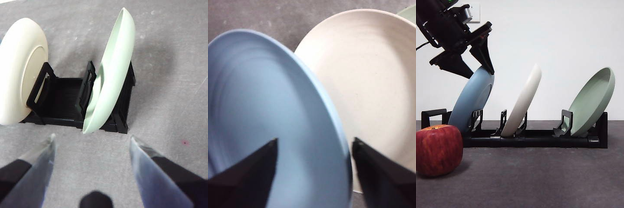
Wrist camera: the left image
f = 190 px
[request] distance from fingertips to the rack at <59, 101>?
(a) 31.2 centimetres
(b) 19.7 centimetres
(c) 12.4 centimetres
[reply] (a) 31.2 centimetres
